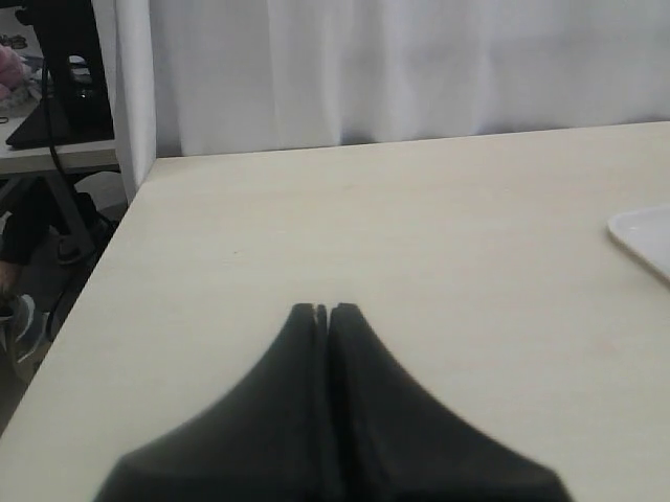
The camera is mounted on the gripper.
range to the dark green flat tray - no dark green flat tray visible
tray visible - true
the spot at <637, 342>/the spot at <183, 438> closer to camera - the spot at <183, 438>
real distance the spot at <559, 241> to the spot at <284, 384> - 45 centimeters
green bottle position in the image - no green bottle in this image
